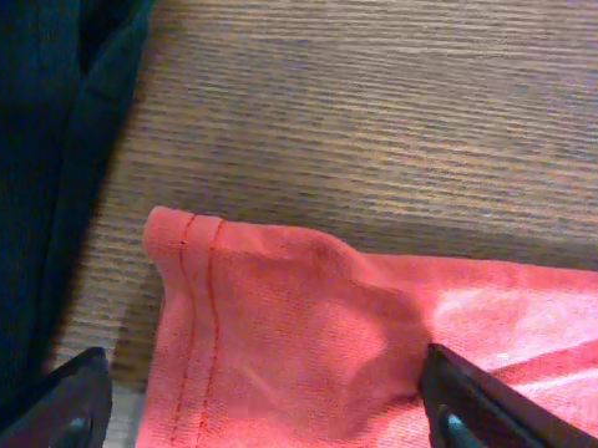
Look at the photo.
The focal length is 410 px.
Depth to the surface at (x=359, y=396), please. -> The camera is 9 cm from the surface at (x=359, y=396).
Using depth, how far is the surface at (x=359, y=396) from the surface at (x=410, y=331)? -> Best guess: 2 cm.
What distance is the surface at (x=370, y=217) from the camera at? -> The camera is 10 cm from the surface at (x=370, y=217).
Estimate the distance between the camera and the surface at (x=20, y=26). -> 9 cm, roughly.
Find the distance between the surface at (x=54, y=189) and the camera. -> 9 cm or so.
